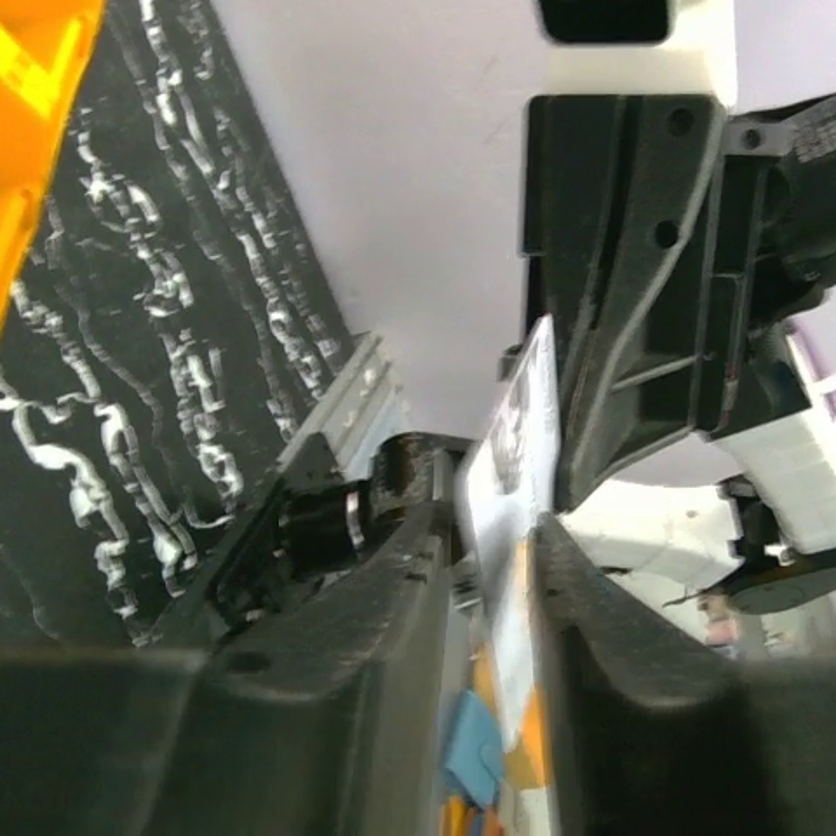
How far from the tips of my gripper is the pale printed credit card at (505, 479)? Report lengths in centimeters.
It measures 1.2cm.
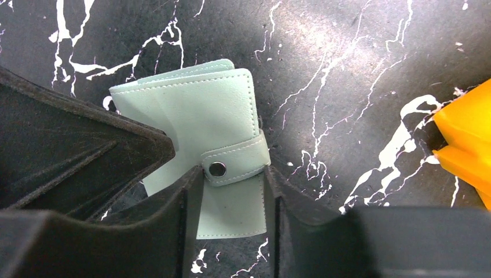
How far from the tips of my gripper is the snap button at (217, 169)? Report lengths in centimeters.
It measures 1.0cm.
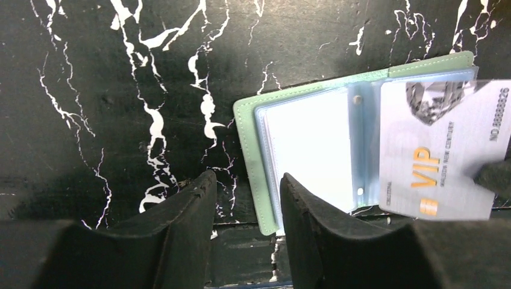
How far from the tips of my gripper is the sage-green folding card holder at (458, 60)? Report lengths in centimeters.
It measures 16.1cm.
